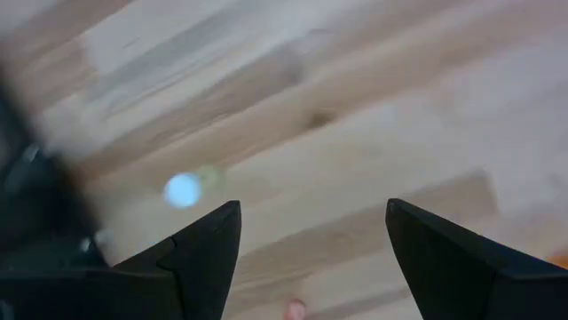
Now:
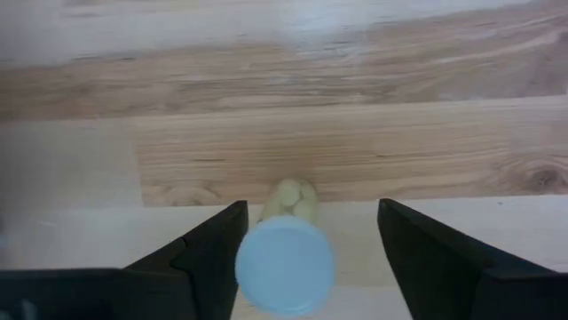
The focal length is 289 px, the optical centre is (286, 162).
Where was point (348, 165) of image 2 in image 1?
[234, 147]
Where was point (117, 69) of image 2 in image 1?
[129, 141]
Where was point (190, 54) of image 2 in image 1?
[154, 124]
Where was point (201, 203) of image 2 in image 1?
hidden
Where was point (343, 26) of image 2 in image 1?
[207, 90]
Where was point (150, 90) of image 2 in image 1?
[144, 145]
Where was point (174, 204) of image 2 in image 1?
hidden
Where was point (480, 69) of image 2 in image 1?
[269, 85]
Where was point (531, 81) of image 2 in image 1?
[292, 82]
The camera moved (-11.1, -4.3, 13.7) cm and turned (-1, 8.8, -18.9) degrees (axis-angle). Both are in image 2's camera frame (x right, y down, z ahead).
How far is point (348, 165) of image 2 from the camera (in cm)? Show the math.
Match in image 1: (234, 147)
Lens distortion: small
Without the rotation = (234, 147) rotated by (1, -8.8, 18.9) degrees = (196, 117)
Shift in x = 196 − 348 = -152 px
Pixels from centre = 196 − 286 = -90 px
Depth = (focal length × move right − pixels from centre × move ahead) ÷ shift = (289 × (-11.1) − (-90) × 13.7) ÷ (-152) = (-3207.9 − (-1233)) ÷ (-152) = -1974.9 ÷ (-152) = 13.0 cm
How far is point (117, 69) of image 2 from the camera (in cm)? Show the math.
Match in image 1: (129, 141)
Lens distortion: small
Without the rotation = (129, 141) rotated by (1, -8.8, 18.9) degrees = (84, 71)
Shift in x = 84 − 117 = -33 px
Pixels from centre = 84 − 286 = -202 px
Depth = (focal length × move right − pixels from centre × move ahead) ÷ shift = (289 × (-11.1) − (-202) × 13.7) ÷ (-33) = (-3207.9 − (-2767.4)) ÷ (-33) = -440.5 ÷ (-33) = 13.3 cm
